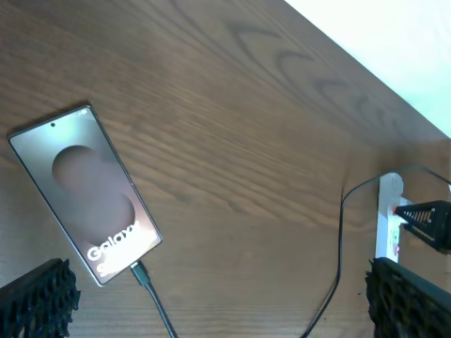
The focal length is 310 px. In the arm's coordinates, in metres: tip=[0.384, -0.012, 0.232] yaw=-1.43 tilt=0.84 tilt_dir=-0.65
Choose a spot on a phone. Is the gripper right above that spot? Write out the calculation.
Phone: at (63, 148)
Spot straight below the gripper: (60, 224)
Error right in the picture ~ -0.002 m
Error up in the picture ~ 0.069 m
Picture right, in the arm's axes = (cos(yaw), sin(yaw)) = (cos(-1.43), sin(-1.43)) = (0.140, -0.990)
Picture up, in the arm's axes = (-sin(yaw), cos(yaw)) = (0.990, 0.140)
Move = error right * picture right + error up * picture up = -0.002 * (0.140, -0.990) + 0.069 * (0.990, 0.140) = (0.068, 0.012) m
Target = tip + move = (0.384, -0.012) + (0.068, 0.012) = (0.452, 0.000) m
Length of the move = sqrt(0.068**2 + 0.012**2) = 0.069 m
Lined up (within 0.02 m)? 0.069 >= 0.02, so no
